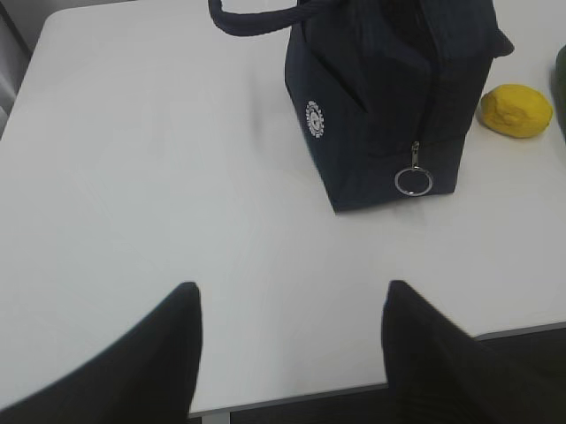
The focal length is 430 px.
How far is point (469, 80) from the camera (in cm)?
32.0
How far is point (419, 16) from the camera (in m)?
0.317
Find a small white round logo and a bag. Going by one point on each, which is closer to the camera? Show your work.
Small white round logo: at (315, 119), depth ≈ 41.5 cm
Bag: at (386, 75), depth ≈ 30.5 cm
Comparison: 30.5 < 41.5
Closer: bag
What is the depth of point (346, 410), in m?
0.321
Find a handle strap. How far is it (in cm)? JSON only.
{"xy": [234, 24], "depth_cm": 33.2}
